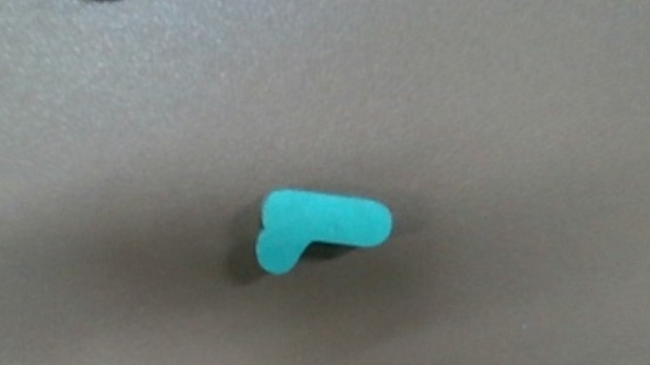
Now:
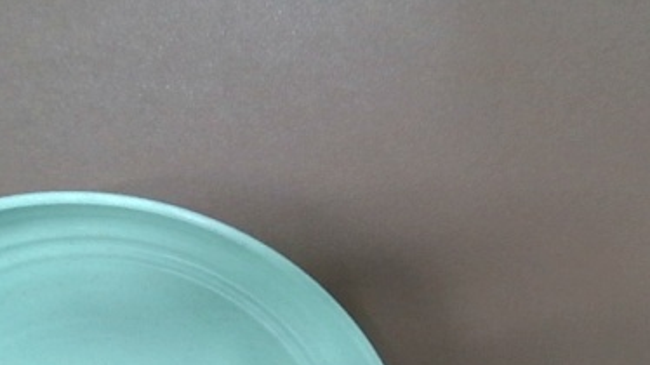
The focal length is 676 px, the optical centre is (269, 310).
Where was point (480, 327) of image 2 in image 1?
out of view
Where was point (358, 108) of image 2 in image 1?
out of view
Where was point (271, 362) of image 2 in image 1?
out of view
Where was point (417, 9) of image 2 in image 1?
out of view
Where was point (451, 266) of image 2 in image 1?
out of view
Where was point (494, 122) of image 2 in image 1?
out of view
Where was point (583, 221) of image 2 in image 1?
out of view
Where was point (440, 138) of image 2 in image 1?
out of view
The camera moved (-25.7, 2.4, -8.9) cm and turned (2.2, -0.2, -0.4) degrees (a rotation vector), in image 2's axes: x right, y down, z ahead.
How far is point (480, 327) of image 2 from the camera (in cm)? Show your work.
In image 1: out of view, so can't triangulate
Depth by eye ≈ 22.1 cm
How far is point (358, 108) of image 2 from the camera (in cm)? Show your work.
In image 1: out of view, so can't triangulate
Depth by eye ≈ 20.4 cm
